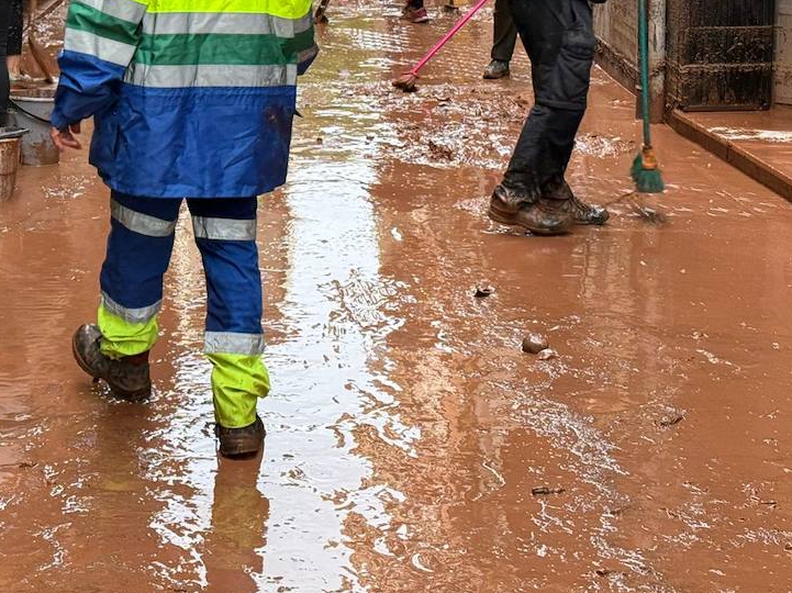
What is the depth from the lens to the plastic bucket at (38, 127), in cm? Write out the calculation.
Edges: (33, 88), (42, 166)
Physical span across the view ~ 39.3 cm
Span in pixels = sqrt((42 - 33)**2 + (166 - 88)**2) = 79 px
Focal length ~ 1760 px
Depth = focal length * physical span / span in pixels = 1760 * 39.3 / 79 = 875.5 cm
